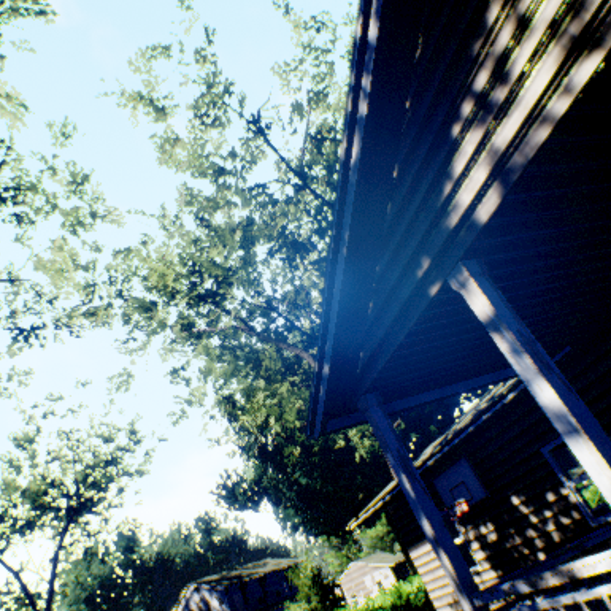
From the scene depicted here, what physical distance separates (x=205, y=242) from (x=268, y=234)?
2.79m

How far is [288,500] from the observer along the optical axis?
151ft

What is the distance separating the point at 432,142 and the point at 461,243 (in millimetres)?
940

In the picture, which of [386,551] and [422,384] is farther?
[386,551]

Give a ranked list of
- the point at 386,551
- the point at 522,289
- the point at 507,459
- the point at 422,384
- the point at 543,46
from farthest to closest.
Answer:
1. the point at 386,551
2. the point at 507,459
3. the point at 422,384
4. the point at 522,289
5. the point at 543,46

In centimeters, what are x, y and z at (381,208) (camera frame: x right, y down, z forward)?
(77, -98, 532)

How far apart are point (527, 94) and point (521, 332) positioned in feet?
5.84

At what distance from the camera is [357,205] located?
5.00 meters

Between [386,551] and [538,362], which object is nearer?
[538,362]

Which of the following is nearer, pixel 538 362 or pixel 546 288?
pixel 538 362

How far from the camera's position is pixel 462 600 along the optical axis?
5318 millimetres

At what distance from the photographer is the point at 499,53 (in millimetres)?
3873

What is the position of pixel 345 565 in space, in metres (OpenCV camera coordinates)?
(5.81, 38.56, 73.84)

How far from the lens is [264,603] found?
4972 cm

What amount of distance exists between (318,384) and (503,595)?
2860 millimetres

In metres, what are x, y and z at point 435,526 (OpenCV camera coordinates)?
(1.44, 2.46, 5.64)

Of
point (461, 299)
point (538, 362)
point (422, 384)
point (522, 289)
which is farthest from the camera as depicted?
point (422, 384)

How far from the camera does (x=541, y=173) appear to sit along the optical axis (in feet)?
12.9

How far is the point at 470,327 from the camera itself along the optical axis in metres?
5.98

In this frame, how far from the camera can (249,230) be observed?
20.6 metres

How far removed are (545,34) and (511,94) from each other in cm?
41

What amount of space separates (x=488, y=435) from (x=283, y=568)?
158 ft

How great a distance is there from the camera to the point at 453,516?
39.5 ft
